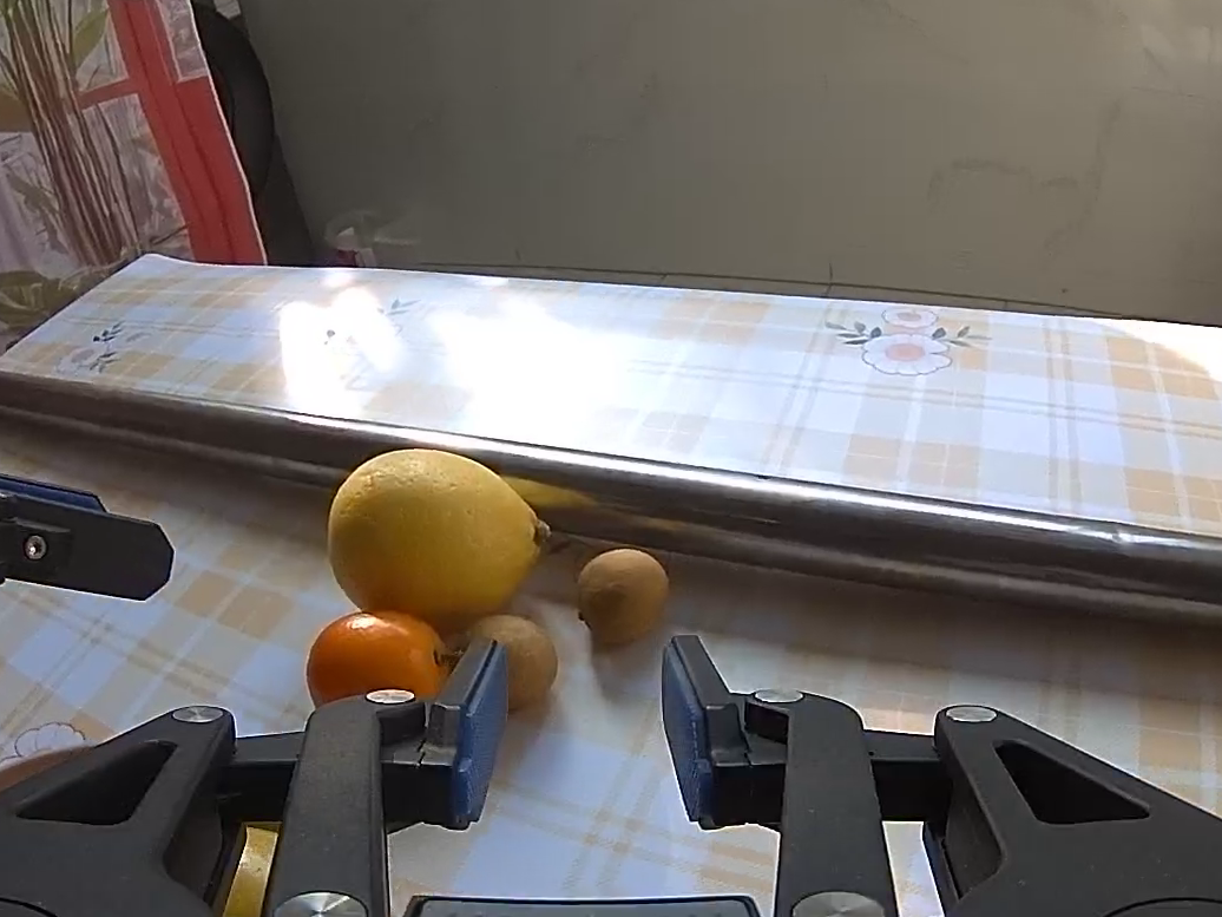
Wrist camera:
### Could a parallel gripper set to 0.04 m close around the small brown fruit at x=618, y=587? Return a boolean.
true

### From this photo, how wide is the yellow-green fruit at x=428, y=534? Use m.
I'd say 0.061 m.

### Find the distance between the long metal pole at x=775, y=523 and the camera. Use m.
I'd estimate 0.256 m.

### What's the straight distance from the long metal pole at x=775, y=523 over to the small brown fruit at x=618, y=587? Use m.
Close to 0.050 m.

